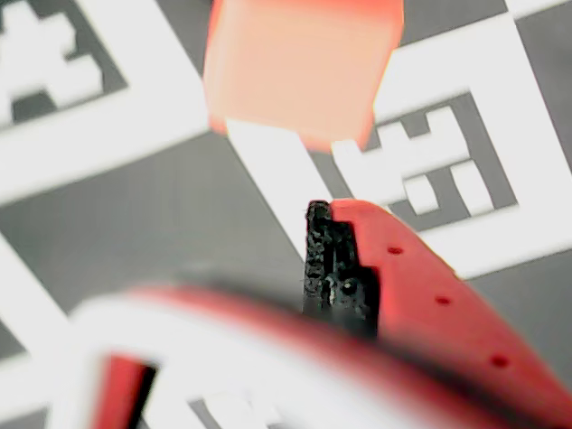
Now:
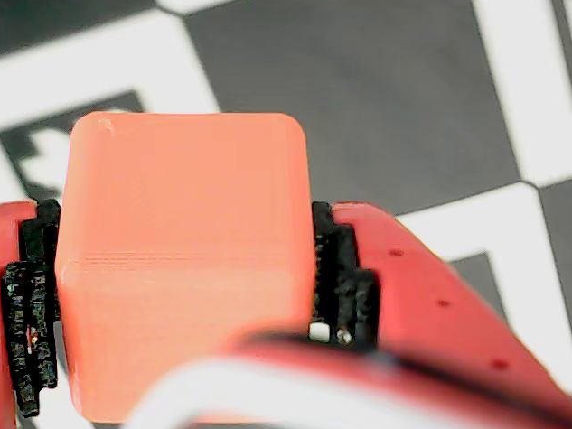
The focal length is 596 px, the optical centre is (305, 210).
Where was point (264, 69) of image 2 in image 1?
out of view
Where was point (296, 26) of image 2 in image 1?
out of view
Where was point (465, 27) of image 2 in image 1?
out of view
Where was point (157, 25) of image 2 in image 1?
out of view
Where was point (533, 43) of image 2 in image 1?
out of view
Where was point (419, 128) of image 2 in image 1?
out of view
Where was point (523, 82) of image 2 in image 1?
out of view
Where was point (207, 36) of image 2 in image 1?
out of view
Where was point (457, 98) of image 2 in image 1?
out of view
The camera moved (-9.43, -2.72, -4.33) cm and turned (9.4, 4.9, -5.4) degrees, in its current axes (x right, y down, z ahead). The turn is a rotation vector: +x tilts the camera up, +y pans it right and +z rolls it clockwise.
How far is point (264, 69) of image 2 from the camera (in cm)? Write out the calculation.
Match in image 1: out of view, so can't triangulate
Depth ≈ 21.9 cm
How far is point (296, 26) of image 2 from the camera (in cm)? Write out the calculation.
Match in image 1: out of view, so can't triangulate
Depth ≈ 21.4 cm
